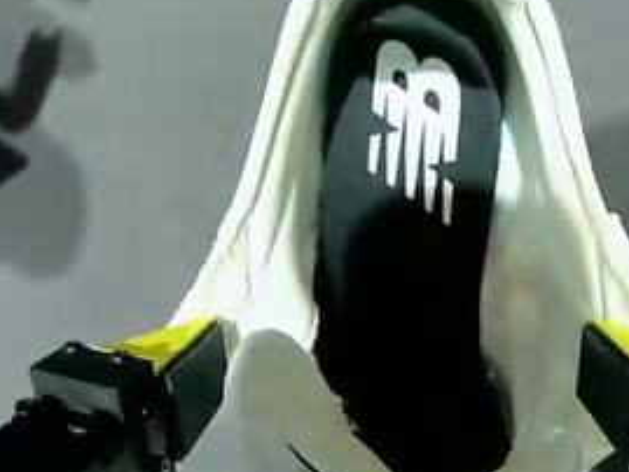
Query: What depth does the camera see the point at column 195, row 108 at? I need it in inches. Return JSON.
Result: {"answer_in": 8.5}
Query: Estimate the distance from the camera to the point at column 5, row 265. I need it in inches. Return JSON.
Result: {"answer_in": 9.7}
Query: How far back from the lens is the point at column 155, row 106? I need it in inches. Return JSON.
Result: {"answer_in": 8.7}
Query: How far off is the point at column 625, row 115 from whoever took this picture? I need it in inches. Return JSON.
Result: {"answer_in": 7.1}
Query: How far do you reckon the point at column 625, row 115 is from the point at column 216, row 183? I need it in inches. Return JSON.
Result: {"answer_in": 7.3}
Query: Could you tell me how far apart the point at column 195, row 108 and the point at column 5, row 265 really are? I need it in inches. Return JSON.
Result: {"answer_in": 6.0}
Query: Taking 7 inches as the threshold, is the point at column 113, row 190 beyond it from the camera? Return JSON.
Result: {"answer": true}
